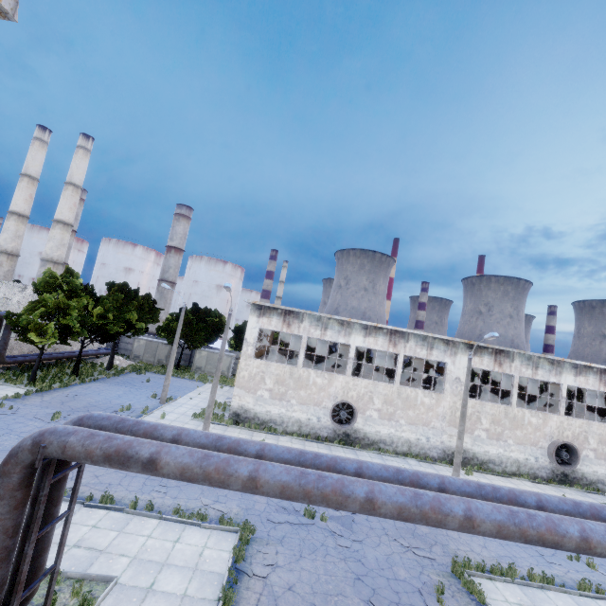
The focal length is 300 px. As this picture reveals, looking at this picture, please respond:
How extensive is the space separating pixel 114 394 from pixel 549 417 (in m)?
36.9

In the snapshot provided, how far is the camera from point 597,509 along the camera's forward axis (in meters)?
6.78

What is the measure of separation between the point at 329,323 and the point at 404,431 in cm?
1062

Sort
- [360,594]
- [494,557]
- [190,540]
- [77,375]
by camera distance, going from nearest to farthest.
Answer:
[360,594] → [190,540] → [494,557] → [77,375]

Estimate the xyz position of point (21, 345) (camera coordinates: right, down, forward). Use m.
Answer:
(-28.04, 4.19, 30.16)

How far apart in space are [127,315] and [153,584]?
28062 millimetres

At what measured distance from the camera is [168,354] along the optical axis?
4362 cm

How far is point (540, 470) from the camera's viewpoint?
80.6 feet

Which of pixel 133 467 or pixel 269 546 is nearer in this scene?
pixel 133 467

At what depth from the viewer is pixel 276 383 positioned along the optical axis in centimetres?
2477

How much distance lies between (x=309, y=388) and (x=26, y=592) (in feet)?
65.4

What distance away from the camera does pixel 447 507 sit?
18.6 ft

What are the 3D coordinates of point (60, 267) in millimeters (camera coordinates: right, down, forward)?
(-37373, -5464, 46625)

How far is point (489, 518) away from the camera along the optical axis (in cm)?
565

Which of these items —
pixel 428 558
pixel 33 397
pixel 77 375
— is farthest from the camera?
pixel 77 375

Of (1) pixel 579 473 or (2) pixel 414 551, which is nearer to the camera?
(2) pixel 414 551

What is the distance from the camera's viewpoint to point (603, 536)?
5695 millimetres

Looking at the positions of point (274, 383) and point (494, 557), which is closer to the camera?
point (494, 557)

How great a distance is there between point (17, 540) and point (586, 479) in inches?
1397

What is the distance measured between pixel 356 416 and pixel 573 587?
45.1ft

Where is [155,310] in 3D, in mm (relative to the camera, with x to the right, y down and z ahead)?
(-17919, 864, 36875)

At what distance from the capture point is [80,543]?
32.4 feet

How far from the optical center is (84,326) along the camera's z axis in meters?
27.3
